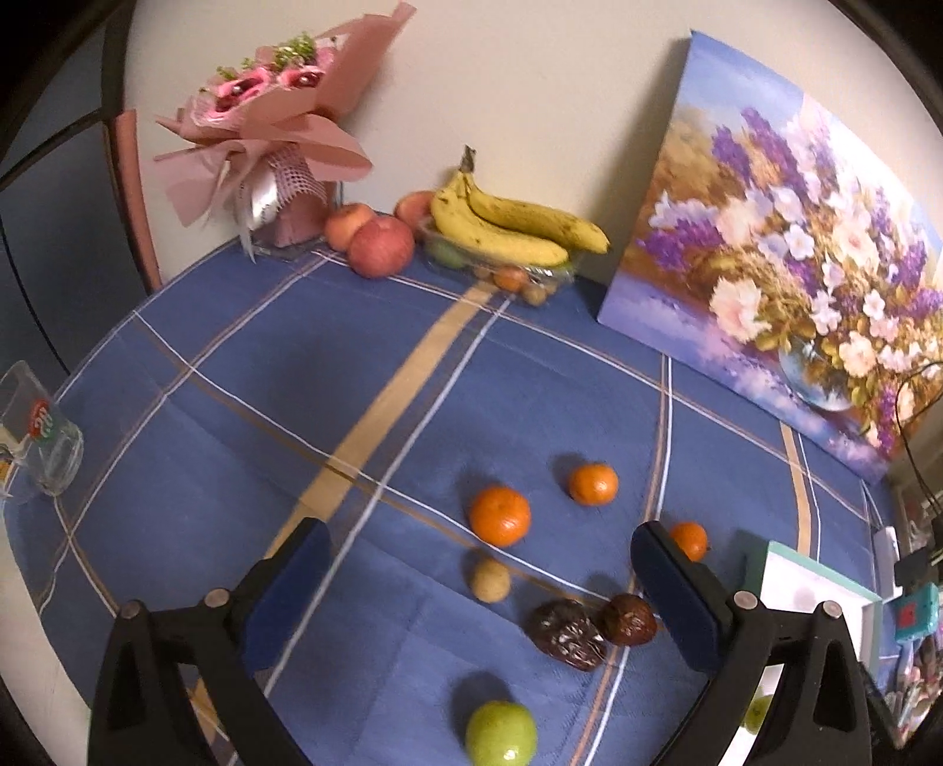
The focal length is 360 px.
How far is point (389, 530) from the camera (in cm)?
22.1
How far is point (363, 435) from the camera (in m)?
0.260
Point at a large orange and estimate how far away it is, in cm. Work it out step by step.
Position in the image: (499, 514)
Opposite edges: (473, 502), (527, 531)
Apparent span = √((527 - 473)² + (531 - 502)²) = 61 px
True span ≈ 3.8 cm
Depth = focal length · true span / apparent span = 360 · 3.8 / 61 = 22.4 cm
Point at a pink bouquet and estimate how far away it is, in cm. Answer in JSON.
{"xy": [270, 152], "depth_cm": 24.9}
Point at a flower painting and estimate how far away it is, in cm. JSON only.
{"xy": [764, 256], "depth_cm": 26.9}
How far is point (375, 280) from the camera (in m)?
0.381
